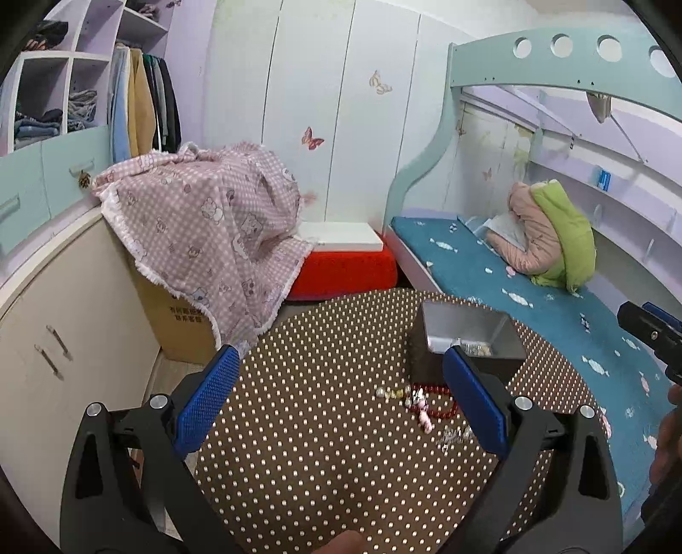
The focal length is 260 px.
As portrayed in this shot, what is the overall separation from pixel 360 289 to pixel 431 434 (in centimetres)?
121.0

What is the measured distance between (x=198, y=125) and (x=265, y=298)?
98.1 cm

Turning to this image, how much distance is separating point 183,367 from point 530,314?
5.058ft

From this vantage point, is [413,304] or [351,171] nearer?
[413,304]

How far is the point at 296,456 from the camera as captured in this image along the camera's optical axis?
207 mm

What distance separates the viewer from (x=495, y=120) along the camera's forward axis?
4.354 feet

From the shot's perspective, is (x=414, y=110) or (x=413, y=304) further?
(x=414, y=110)

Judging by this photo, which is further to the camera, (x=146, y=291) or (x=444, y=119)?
(x=444, y=119)

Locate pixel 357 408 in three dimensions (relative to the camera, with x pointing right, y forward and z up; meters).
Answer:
(0.018, 0.265, -0.149)

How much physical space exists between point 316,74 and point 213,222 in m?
1.022

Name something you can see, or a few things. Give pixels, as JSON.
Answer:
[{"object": "tin", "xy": [465, 341]}]

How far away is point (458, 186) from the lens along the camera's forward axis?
157.2 centimetres

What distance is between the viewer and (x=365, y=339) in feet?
1.181

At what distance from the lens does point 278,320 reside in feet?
4.386

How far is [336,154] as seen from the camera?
4.454 feet

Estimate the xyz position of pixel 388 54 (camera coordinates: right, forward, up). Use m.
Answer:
(0.264, 1.058, 1.226)

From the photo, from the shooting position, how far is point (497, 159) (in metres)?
1.489

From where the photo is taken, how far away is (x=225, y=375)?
0.319 ft
